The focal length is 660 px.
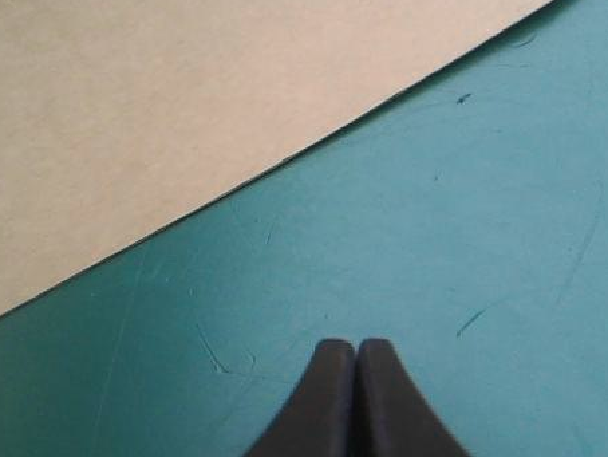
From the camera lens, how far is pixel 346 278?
205 millimetres

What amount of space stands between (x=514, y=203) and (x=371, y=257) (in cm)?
5.0

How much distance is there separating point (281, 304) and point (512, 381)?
2.83 inches

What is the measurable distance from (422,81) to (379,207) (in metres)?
0.050

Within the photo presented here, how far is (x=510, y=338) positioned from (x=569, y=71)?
96 millimetres

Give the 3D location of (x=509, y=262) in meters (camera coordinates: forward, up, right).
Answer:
(0.205, -0.011, 0.065)

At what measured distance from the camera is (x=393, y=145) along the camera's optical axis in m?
0.221

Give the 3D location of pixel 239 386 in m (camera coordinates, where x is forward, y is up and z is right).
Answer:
(0.194, -0.046, -0.019)

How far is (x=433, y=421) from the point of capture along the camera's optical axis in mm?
90

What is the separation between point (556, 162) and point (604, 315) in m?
0.051

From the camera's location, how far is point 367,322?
0.200 metres

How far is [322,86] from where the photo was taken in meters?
0.224

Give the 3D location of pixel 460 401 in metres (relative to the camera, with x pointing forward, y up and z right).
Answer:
(0.192, -0.050, 0.045)

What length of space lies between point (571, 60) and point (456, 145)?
0.052 meters

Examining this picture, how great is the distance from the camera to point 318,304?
202 millimetres

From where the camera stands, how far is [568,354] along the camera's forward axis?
195 mm

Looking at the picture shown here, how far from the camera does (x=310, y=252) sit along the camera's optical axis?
0.688ft

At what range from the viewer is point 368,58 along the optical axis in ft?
0.741
